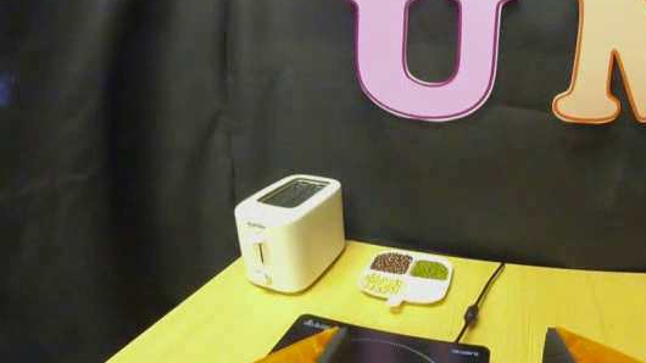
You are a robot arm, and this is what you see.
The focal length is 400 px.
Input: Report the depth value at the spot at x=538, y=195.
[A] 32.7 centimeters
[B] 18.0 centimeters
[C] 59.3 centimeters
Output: [C]
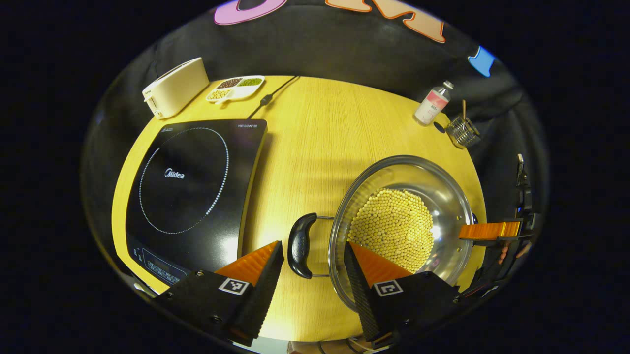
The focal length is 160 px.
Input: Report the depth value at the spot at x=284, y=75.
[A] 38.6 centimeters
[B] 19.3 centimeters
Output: [A]
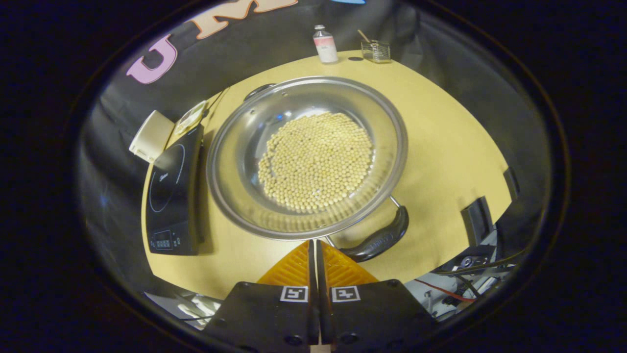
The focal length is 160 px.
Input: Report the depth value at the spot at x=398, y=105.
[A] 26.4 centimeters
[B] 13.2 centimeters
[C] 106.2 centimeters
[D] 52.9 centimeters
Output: [A]
